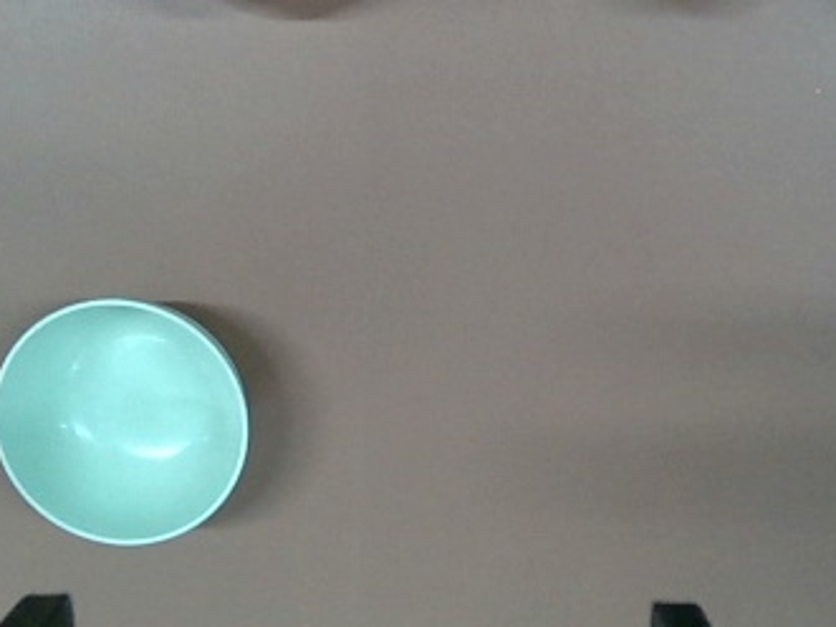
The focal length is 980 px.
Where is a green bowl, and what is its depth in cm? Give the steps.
Position in the image: (117, 403)
Edges: (119, 299), (119, 544)
Apparent span = 544 - 299 = 245 px
Real span ≈ 13.5 cm
Depth = focal length × real span / apparent span = 980 × 13.5 / 245 = 54.0 cm
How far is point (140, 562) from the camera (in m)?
0.59
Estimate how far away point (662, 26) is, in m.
0.53
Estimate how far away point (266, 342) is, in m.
0.56
